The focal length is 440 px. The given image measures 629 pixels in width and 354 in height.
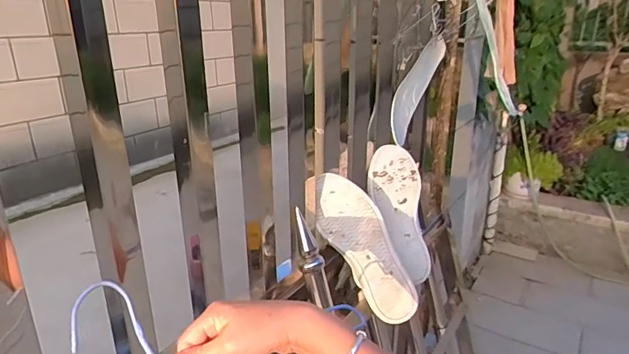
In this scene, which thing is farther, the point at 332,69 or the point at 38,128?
the point at 332,69

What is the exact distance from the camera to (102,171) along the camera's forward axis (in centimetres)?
38.4

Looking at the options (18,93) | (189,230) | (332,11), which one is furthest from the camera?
(332,11)

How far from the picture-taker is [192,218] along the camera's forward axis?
0.507m

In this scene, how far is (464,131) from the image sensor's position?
191.1 cm

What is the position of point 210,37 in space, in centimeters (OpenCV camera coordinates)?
(-12.8, -17.2, 54.1)

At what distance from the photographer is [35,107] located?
35.9 cm

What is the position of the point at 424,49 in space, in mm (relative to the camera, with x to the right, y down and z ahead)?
(228, -264, 909)

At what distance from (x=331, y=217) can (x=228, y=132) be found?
24.5cm

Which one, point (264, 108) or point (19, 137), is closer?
point (19, 137)

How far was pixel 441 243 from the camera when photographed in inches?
46.29

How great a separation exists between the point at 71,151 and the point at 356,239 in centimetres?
45.3

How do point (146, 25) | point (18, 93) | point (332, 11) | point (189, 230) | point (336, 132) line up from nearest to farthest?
point (18, 93)
point (146, 25)
point (189, 230)
point (332, 11)
point (336, 132)

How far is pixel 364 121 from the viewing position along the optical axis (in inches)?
32.90

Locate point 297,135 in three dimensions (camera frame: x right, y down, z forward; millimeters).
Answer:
(-26, -62, 658)

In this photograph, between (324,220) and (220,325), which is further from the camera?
(324,220)

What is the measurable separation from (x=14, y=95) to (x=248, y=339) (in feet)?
0.884

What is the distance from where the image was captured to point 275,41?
61.3 centimetres

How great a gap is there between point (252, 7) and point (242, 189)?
23.3 centimetres

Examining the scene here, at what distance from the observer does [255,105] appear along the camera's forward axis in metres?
0.544

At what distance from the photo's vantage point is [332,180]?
74.5 centimetres

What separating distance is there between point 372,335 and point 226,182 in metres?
0.420

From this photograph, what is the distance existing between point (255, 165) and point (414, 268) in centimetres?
38.6
